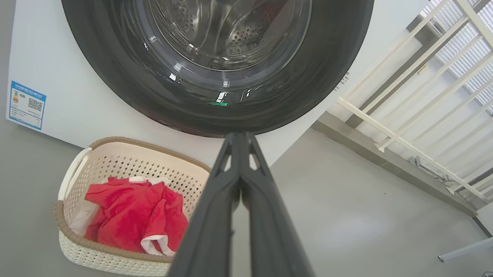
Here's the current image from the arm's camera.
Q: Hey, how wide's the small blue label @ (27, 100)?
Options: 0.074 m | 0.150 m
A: 0.074 m
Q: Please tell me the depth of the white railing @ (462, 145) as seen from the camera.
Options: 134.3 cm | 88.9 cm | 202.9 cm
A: 202.9 cm
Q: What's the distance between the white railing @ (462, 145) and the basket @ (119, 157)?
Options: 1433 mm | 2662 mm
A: 2662 mm
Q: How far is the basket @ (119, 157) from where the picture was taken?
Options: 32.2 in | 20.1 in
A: 20.1 in
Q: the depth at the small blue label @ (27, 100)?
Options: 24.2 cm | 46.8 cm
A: 46.8 cm
